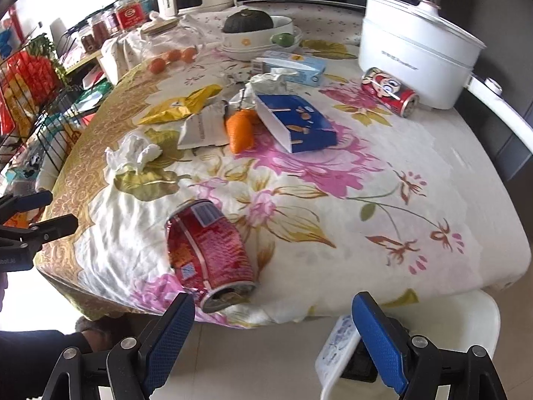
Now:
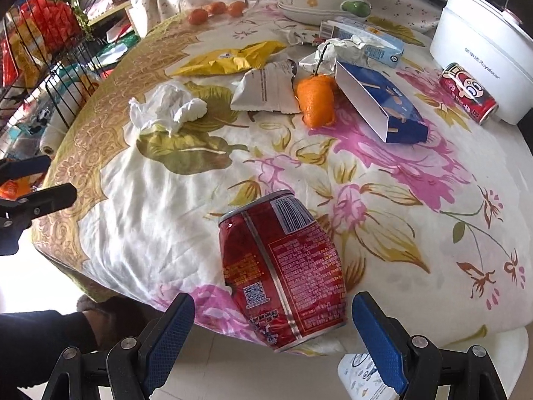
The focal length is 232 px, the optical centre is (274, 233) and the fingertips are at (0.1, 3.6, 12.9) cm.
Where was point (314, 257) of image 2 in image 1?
[224, 241]
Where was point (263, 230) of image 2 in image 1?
[189, 226]
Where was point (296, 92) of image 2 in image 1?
[226, 126]
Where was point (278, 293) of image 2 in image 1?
[202, 267]
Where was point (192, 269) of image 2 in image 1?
[153, 265]
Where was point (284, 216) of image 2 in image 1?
[200, 214]
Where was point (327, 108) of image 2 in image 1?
[245, 136]
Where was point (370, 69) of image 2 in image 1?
[287, 95]
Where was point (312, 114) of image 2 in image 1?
[234, 143]
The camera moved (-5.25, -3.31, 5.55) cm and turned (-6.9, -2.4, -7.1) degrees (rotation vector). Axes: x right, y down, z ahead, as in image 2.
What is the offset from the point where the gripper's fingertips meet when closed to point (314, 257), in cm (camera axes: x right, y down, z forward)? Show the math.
Same point in image 1: (224, 241)
Lens distortion: small
With the camera's turn undone = (224, 241) rotated by (6.9, 2.4, 7.1) degrees = (235, 207)
Shift in x = 235 − 314 = -79 px
Pixels from centre = 235 − 274 = -39 px
Depth = (focal length × move right − pixels from centre × move ahead) / shift = (232 × (-5.25) − (-39) × 5.55) / (-79) = (-1218 − (-216.45)) / (-79) = -1001.55 / (-79) = 12.7 cm
Right of the camera = (x − centre x) × depth / focal length = (314 − 274) × 12.7 / 232 = 2.2 cm
Down from the camera = (y − centre y) × depth / focal length = (257 − 233) × 12.7 / 232 = 1.3 cm
From the fingertips = (right, down, depth) − fingertips = (2.2, 1.3, 12.7) − (0.1, 3.6, 12.9) = (2.1, -2.3, -0.2) cm
Between the fingers? no
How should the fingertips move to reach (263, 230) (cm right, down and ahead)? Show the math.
Same point in image 1: (189, 226)
Lens distortion: too large to triangulate
Depth ≈ 12.3 cm
Right of the camera = (x − centre x) × depth / focal length = (263 − 274) × 12.3 / 232 = -0.6 cm
Down from the camera = (y − centre y) × depth / focal length = (230 − 233) × 12.3 / 232 = -0.2 cm
From the fingertips = (right, down, depth) − fingertips = (-0.6, -0.2, 12.3) − (0.1, 3.6, 12.9) = (-0.7, -3.8, -0.6) cm
Between the fingers? no
